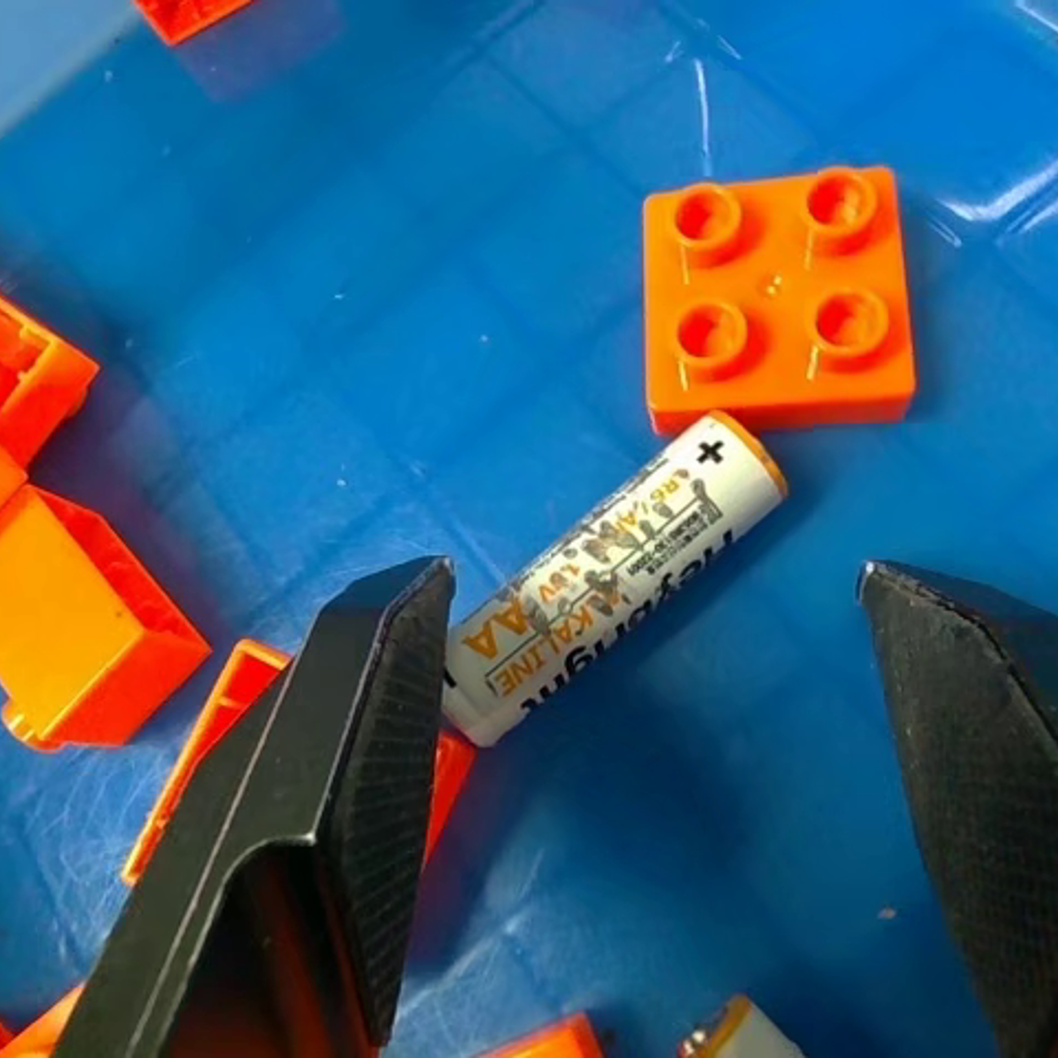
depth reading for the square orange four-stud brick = 10.9 centimetres.
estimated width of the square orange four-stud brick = 3.2 centimetres.
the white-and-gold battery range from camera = 10.2 centimetres.
